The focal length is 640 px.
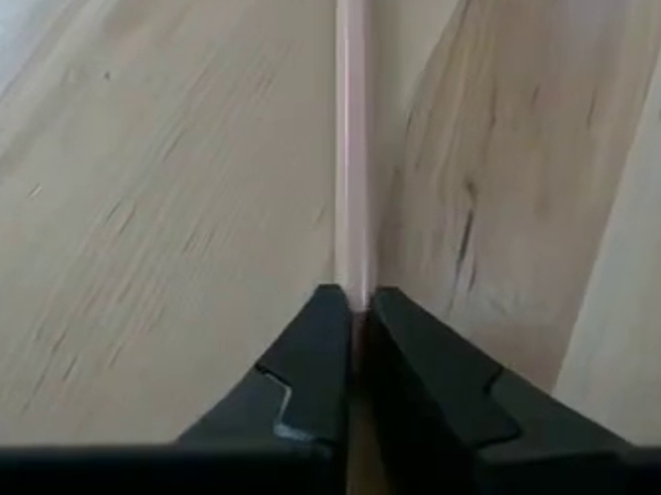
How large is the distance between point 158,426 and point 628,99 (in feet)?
0.327

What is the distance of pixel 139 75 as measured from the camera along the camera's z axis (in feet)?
0.389

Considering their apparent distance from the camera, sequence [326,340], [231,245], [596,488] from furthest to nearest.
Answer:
[231,245]
[326,340]
[596,488]

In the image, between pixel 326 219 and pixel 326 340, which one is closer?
pixel 326 340

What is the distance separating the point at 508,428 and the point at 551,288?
47mm

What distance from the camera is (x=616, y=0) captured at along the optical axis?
0.126 m

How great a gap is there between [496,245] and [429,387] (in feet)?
0.136

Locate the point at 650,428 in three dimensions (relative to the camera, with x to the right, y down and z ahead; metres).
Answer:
(0.047, 0.027, 0.097)

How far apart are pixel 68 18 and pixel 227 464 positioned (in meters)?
0.117

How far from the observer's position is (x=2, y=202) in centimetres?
11.0

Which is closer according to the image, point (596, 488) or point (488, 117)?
point (596, 488)

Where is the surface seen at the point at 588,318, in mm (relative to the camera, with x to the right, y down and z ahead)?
(41, 11, 103)

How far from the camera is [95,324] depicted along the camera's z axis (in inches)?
4.02

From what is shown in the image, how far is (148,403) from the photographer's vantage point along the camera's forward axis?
0.097m

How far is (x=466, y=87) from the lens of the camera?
11.7 cm

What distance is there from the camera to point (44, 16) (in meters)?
0.126

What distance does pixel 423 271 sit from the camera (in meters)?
0.103

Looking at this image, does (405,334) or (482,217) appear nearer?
(405,334)

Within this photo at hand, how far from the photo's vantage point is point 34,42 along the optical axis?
4.84 inches

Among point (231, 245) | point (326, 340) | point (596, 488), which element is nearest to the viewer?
point (596, 488)

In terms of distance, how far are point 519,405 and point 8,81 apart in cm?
10.8

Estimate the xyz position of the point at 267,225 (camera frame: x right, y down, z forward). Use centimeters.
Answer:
(-1.1, -0.4, 10.6)
